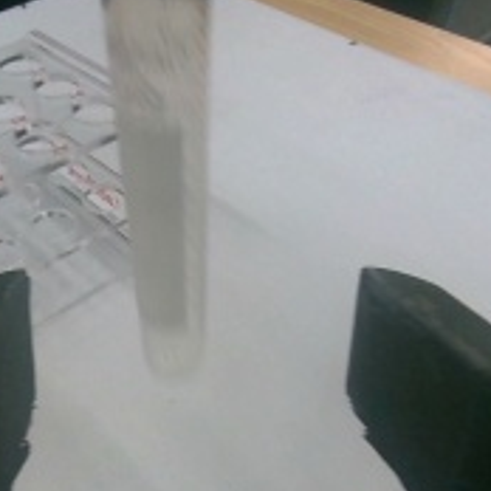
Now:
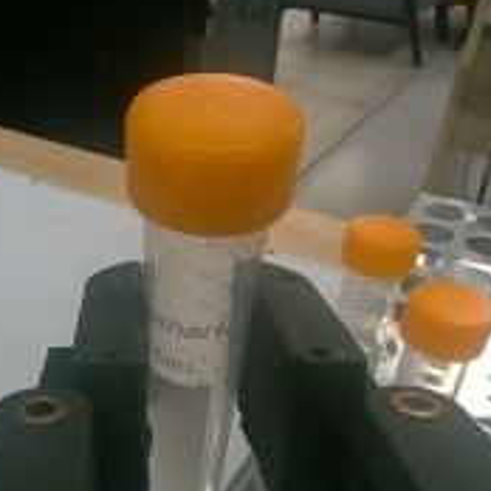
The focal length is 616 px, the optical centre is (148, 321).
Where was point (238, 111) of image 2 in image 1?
moved
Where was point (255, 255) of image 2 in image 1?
moved
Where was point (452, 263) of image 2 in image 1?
out of view
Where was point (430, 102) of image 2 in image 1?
out of view
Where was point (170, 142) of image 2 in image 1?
out of view
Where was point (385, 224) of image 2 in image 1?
out of view
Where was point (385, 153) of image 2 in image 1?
out of view
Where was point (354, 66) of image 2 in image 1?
out of view
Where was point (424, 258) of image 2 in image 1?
out of view
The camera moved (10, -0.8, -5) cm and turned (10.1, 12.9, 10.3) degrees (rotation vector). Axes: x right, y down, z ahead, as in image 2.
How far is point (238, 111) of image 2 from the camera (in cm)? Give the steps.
In image 1: it moved, so can't triangulate
Estimated depth ≈ 6.6 cm
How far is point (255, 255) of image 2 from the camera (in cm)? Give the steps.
In image 1: it moved, so can't triangulate
Estimated depth ≈ 7.5 cm
